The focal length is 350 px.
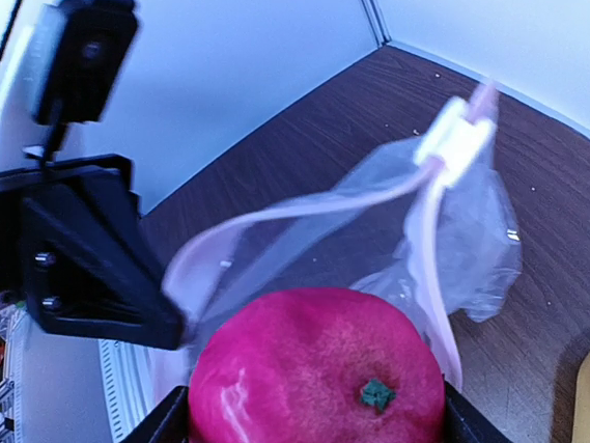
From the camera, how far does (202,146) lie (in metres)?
0.743

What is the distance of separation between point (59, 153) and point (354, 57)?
0.750 metres

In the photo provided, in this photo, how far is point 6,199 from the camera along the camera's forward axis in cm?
10.0

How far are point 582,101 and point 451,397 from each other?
0.518 metres

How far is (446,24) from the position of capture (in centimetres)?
53.8

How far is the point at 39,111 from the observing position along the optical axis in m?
0.100

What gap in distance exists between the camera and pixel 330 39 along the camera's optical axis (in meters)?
0.719

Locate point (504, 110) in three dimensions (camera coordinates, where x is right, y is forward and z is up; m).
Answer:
(0.326, 0.462, 0.173)

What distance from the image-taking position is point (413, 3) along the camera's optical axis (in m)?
0.576

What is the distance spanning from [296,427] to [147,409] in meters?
0.489

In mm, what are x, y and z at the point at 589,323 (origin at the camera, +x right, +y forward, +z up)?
(300, 261, -106)

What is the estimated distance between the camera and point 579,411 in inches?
7.89

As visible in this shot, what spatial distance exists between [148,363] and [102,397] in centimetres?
12.6

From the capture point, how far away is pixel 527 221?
357 mm

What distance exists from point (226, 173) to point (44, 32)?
23.06 inches

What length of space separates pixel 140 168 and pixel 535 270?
0.728m

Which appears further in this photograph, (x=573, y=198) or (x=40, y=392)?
(x=40, y=392)

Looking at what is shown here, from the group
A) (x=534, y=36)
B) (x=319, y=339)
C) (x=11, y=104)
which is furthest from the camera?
(x=534, y=36)

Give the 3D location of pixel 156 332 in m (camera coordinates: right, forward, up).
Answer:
(-0.047, 0.108, -0.037)

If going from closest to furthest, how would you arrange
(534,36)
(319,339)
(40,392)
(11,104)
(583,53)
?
(319,339)
(11,104)
(583,53)
(534,36)
(40,392)

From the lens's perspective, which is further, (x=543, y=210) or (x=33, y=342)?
(x=33, y=342)

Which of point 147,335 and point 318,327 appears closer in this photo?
point 318,327

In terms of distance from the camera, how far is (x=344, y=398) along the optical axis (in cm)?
6.5
